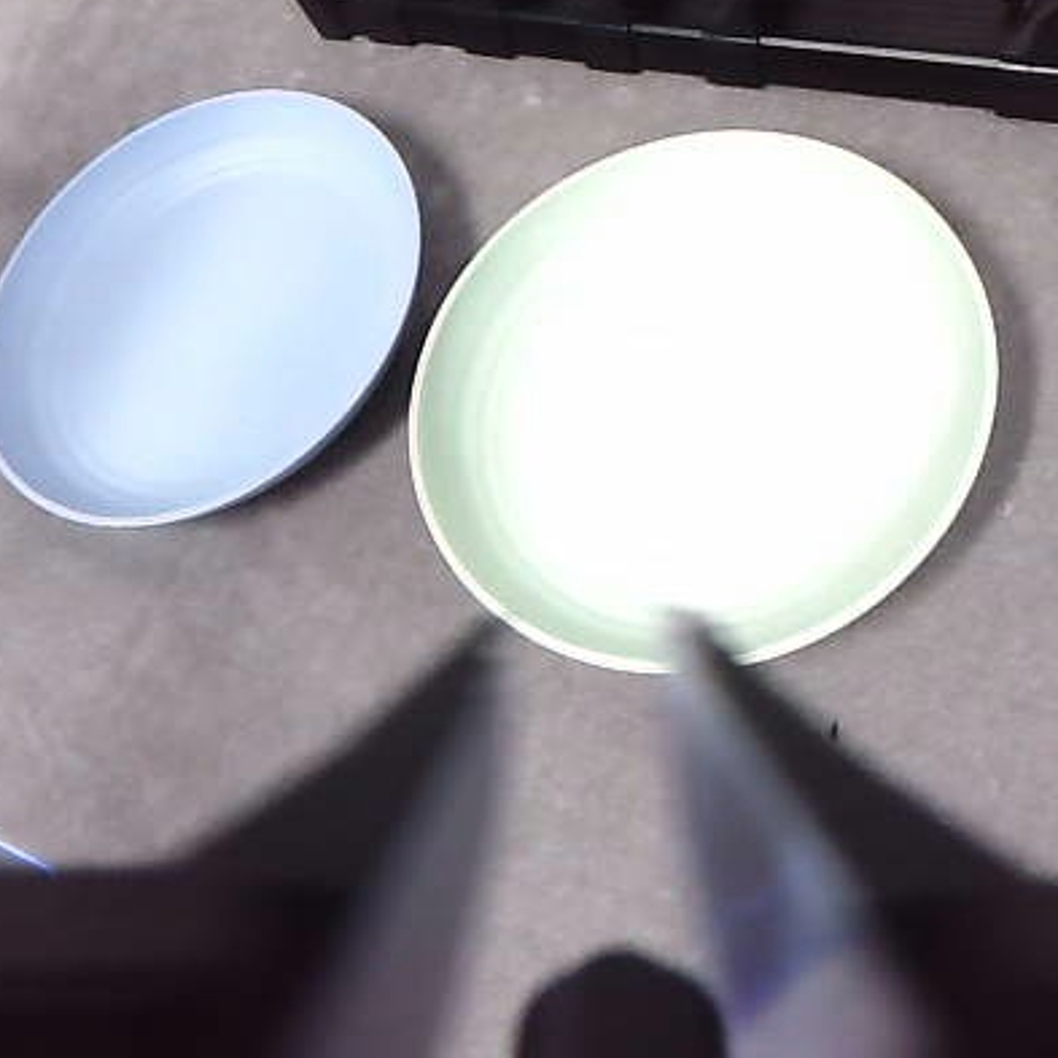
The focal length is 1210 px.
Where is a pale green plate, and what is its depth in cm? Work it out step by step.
Location: (706, 397)
Edge pixels: (413, 401), (994, 401)
Apparent size = 994 - 413 = 581 px
True size ≈ 20.3 cm
Distance = focal length × true size / apparent size = 1210 × 20.3 / 581 = 42.3 cm
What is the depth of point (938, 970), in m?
0.065
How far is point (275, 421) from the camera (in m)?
0.475
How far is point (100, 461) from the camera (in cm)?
48.9
